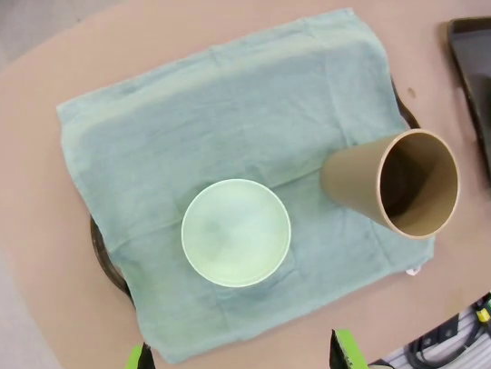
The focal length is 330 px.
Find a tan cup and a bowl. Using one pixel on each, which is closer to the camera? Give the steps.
Tan cup: pixel (421, 173), depth ≈ 28.4 cm
Bowl: pixel (235, 223), depth ≈ 35.9 cm
Depths: 28.4 < 35.9
Answer: tan cup
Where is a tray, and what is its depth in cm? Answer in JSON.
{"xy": [483, 43], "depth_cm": 34.9}
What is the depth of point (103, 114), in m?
0.34
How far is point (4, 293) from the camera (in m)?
1.15
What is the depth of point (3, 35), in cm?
95.1
